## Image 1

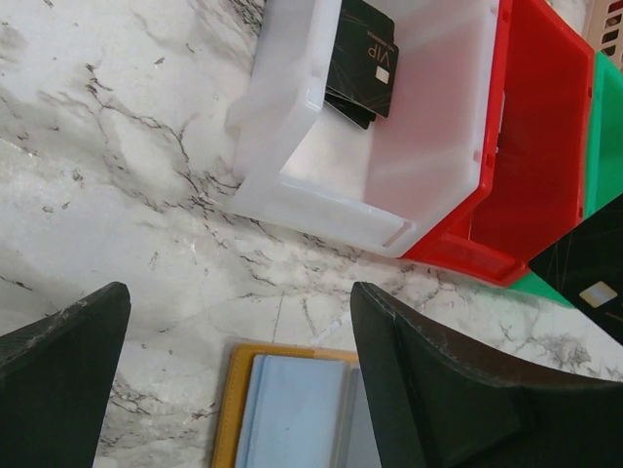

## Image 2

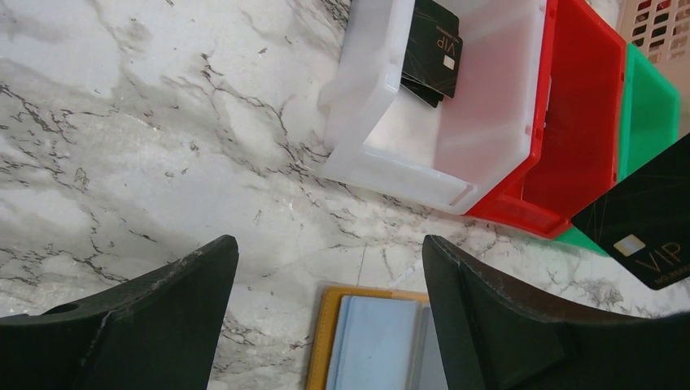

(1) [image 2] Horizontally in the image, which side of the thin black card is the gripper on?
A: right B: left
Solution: B
